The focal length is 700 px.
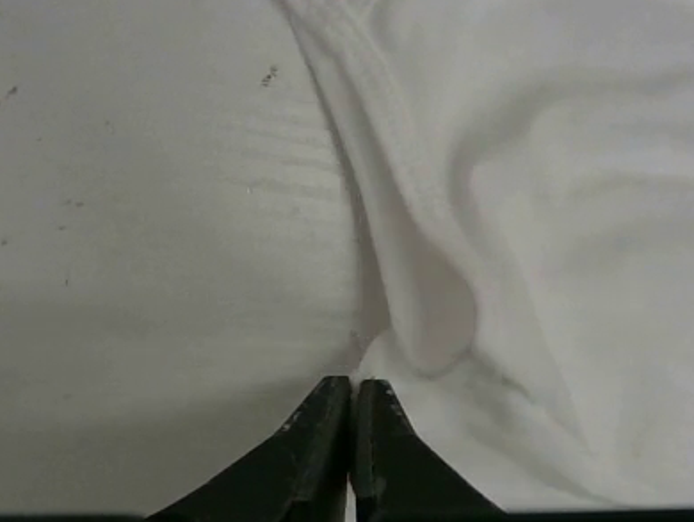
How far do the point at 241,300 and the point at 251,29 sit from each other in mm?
63

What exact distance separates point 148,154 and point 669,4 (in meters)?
0.135

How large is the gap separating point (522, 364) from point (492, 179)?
0.044 metres

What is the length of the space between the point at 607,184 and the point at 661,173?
15 millimetres

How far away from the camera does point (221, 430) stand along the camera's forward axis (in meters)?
0.163

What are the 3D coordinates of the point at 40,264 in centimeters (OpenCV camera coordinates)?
(-6.8, 0.1, 15.6)

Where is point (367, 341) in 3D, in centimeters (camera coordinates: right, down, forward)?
(0.5, 2.0, 17.0)

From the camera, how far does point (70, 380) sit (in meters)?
0.157

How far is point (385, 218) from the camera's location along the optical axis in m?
0.166

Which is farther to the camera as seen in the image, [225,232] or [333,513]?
[225,232]

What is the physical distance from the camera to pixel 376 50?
16.6cm

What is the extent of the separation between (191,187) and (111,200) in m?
0.018

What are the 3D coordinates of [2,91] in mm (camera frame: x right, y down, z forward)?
(-74, -36, 156)

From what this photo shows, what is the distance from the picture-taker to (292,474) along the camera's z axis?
9.0 cm

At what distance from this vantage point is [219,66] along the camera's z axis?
16.4 cm

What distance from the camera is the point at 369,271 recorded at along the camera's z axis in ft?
0.558

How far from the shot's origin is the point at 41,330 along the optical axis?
0.156 m

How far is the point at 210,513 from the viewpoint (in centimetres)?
7.6

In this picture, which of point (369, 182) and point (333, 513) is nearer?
point (333, 513)
